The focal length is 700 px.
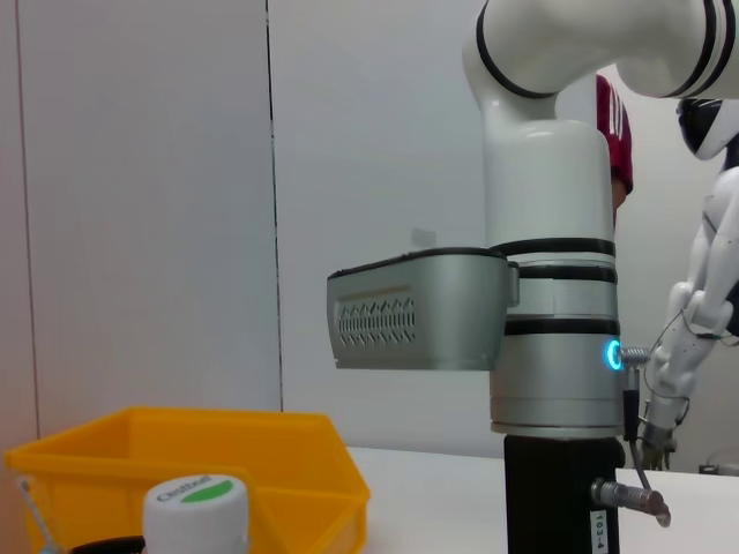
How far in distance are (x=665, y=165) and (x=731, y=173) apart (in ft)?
1.615

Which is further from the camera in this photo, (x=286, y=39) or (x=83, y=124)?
(x=286, y=39)

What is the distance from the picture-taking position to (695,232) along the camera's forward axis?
7.654 feet

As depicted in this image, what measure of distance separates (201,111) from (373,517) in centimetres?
46.2

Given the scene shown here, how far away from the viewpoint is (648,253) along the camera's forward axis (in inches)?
93.95

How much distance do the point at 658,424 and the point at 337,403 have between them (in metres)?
1.334

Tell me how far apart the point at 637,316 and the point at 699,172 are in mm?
512

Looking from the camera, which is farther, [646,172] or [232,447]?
[646,172]

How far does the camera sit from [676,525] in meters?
0.622

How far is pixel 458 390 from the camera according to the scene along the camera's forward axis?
86.8cm

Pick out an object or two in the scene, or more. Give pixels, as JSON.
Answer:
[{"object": "yellow trash can", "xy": [198, 457]}]

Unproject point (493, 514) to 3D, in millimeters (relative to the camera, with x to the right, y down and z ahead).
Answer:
(123, 218, 659)

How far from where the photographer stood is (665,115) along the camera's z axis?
233.5 cm

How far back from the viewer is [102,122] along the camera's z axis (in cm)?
62.9

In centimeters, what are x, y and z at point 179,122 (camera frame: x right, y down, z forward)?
(-18.9, -16.3, 73.4)

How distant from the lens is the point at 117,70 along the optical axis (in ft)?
2.125

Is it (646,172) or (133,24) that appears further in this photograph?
(646,172)

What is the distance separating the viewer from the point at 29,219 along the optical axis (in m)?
0.552
